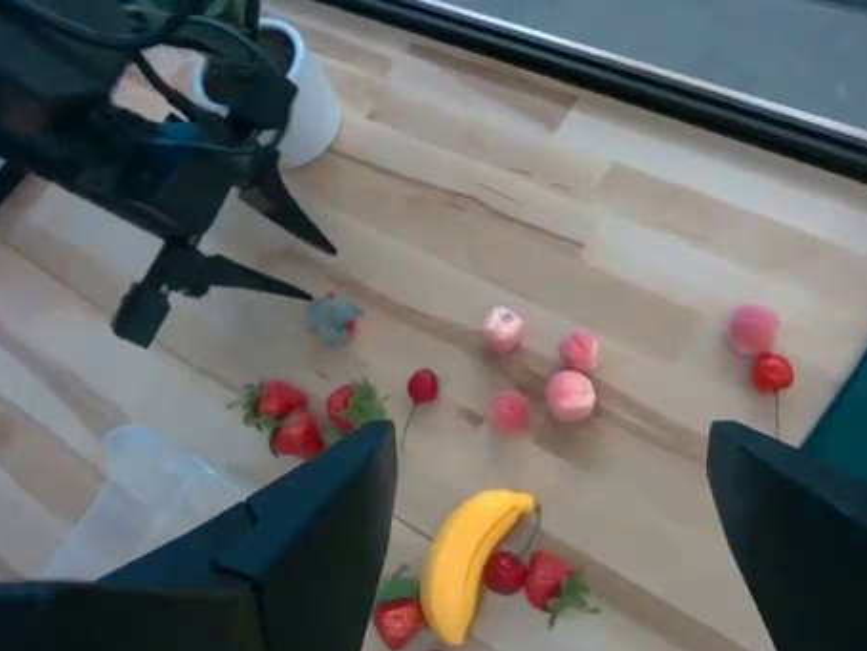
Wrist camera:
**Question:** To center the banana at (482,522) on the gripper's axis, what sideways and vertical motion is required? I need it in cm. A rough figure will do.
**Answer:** It's 3 centimeters to the left and 18 centimeters down in the gripper's frame.

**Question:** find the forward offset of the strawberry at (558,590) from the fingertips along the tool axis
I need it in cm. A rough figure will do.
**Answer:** 18 centimeters.

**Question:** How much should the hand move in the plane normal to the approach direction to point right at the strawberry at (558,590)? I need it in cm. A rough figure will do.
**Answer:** Right 1 centimeter, down 20 centimeters.

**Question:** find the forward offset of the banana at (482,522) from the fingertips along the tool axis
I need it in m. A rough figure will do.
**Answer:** 0.22 meters.

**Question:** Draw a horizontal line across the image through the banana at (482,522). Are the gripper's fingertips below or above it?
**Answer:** The gripper's fingertips appear above the banana at (482,522) in the image.

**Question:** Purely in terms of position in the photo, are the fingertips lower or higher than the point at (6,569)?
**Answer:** In the photo, the fingertips appear higher than the point at (6,569).

